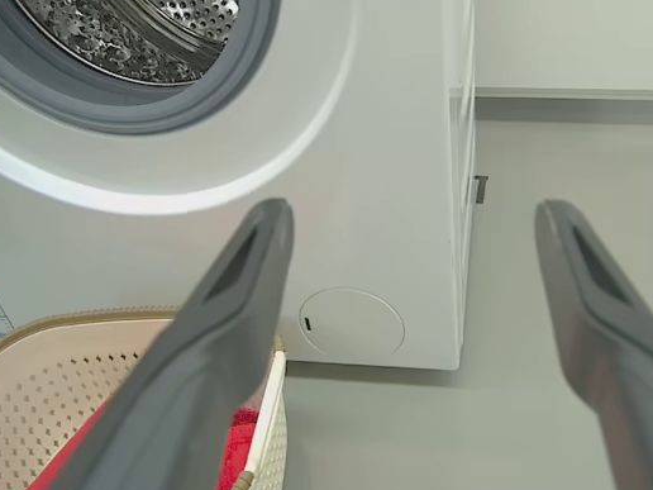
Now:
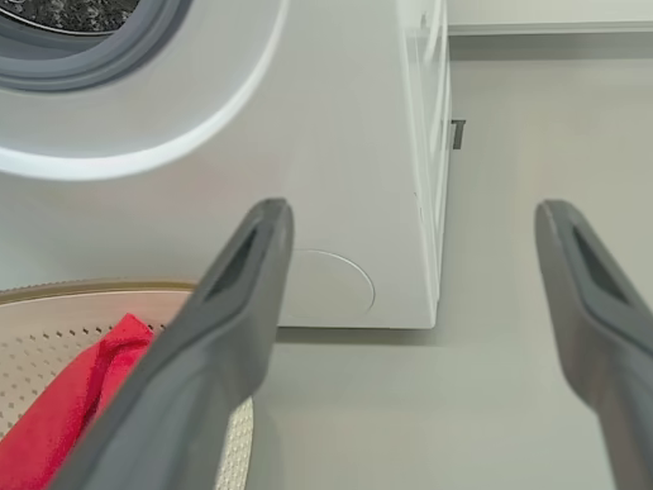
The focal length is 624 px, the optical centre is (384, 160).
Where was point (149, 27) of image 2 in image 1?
[222, 83]
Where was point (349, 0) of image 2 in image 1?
[402, 66]
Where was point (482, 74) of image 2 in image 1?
[505, 133]
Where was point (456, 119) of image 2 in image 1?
[479, 175]
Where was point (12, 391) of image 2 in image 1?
[61, 411]
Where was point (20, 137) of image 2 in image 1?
[92, 173]
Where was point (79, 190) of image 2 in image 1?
[140, 224]
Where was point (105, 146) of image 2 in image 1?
[168, 185]
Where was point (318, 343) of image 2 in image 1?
[347, 381]
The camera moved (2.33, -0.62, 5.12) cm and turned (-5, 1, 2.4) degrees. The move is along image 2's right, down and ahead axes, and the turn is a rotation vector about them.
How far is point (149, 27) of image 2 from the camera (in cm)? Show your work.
In image 1: (222, 83)
Lens distortion: small
With the camera's turn undone = (222, 83) rotated by (5, -1, -2.4) degrees = (204, 34)
Disparity in x = 204 - 149 = 55 px
Pixels from centre = 204 - 384 = -180 px
Depth = (focal length · move right - pixels from centre · move ahead) / disparity = (624 · 2.33 - (-180) · 5.12) / 55 = (1453.92 - (-921.6)) / 55 = 2375.52 / 55 = 43.2 cm
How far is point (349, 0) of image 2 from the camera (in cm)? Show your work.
In image 1: (402, 66)
Lens distortion: small
With the camera's turn undone = (402, 66) rotated by (5, -1, -2.4) degrees = (386, 9)
Disparity in x = 386 - 349 = 37 px
Pixels from centre = 386 - 384 = 2 px
Depth = (focal length · move right - pixels from centre · move ahead) / disparity = (624 · 2.33 - 2 · 5.12) / 37 = (1453.92 - 10.24) / 37 = 1443.68 / 37 = 39.0 cm
